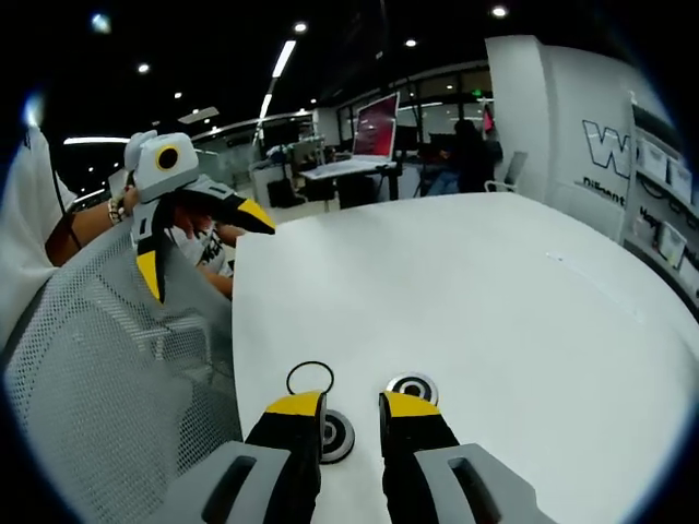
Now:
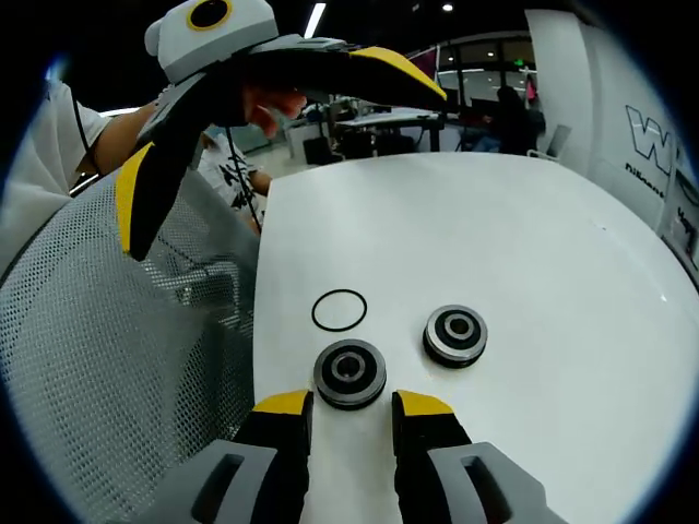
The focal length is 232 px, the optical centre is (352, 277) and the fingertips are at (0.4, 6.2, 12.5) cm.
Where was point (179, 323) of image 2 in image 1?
[158, 378]
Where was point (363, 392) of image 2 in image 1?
[338, 449]
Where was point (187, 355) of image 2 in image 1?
[167, 410]
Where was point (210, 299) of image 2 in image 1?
[182, 353]
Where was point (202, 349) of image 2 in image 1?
[181, 402]
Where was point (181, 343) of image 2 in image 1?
[161, 397]
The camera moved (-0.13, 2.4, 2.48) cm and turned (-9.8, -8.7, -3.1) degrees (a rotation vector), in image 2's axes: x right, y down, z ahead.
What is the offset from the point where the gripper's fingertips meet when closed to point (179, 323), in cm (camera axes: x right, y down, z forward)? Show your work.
Match in image 1: (158, 378)
Lens distortion: too large to triangulate
Depth by eye ≈ 14.5 cm
Right of the camera ≈ -13.8 cm
Down from the camera ≈ 3.7 cm
From the fingertips = (right, down, depth) − fingertips = (-13.8, 3.7, 14.5) − (0.4, 6.2, 12.5) = (-14.2, -2.5, 2.0) cm
Between the fingers? no
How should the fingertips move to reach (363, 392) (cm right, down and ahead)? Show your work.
Match in image 1: (338, 449)
Lens distortion: too large to triangulate
Depth by eye ≈ 11.3 cm
Right of the camera ≈ 0.6 cm
Down from the camera ≈ 6.2 cm
From the fingertips = (right, down, depth) − fingertips = (0.6, 6.2, 11.3) − (0.4, 6.2, 12.5) = (0.2, 0.0, -1.2) cm
Between the fingers? yes
